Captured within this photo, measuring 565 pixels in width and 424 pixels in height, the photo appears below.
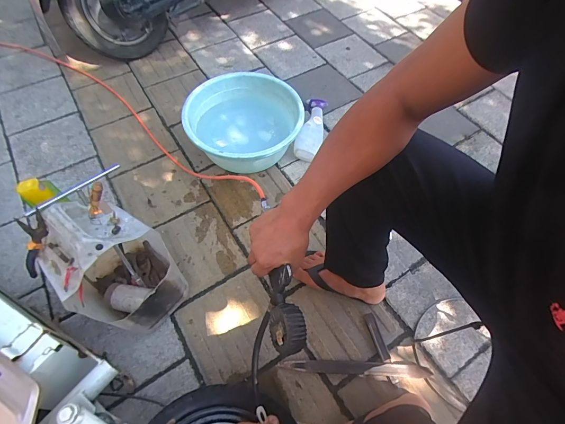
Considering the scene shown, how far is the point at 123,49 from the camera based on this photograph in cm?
113.1

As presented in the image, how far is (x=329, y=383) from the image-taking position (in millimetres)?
716

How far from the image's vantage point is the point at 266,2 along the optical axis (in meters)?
1.399

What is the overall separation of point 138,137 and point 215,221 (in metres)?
0.440

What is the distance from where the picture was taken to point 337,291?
777mm

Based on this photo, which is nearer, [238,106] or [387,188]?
[387,188]

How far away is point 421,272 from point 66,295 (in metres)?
0.845

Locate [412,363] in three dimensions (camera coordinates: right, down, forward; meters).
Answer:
(0.315, 0.367, 0.731)

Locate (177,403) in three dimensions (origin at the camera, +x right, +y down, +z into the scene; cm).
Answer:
(-19.3, 34.9, 55.0)

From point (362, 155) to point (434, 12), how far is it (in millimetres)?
1551

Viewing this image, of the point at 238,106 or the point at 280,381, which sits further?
the point at 238,106

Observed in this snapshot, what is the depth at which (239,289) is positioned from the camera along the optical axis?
82.2 centimetres

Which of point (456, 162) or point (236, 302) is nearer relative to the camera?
point (456, 162)

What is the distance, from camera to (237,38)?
1.282m

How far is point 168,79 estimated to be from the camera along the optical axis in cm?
117.5

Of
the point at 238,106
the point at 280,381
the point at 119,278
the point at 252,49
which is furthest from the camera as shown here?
the point at 252,49

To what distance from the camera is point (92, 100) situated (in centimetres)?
109.1

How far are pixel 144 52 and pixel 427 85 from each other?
1.212 m

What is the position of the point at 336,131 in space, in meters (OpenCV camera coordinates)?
(0.076, -0.113, 0.424)

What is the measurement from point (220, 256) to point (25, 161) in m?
0.733

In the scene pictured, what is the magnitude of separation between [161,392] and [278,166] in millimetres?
703

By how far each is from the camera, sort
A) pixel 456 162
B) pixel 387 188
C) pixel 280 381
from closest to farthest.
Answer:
pixel 456 162 < pixel 387 188 < pixel 280 381

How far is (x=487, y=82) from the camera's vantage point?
1.031 ft
